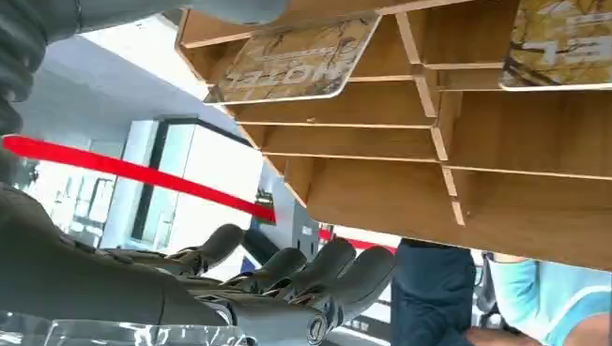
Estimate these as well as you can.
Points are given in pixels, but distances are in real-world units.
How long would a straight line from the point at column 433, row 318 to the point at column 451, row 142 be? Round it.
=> 158 cm
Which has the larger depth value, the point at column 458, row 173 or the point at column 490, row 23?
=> the point at column 458, row 173
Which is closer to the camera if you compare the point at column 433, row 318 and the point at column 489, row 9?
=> the point at column 489, row 9
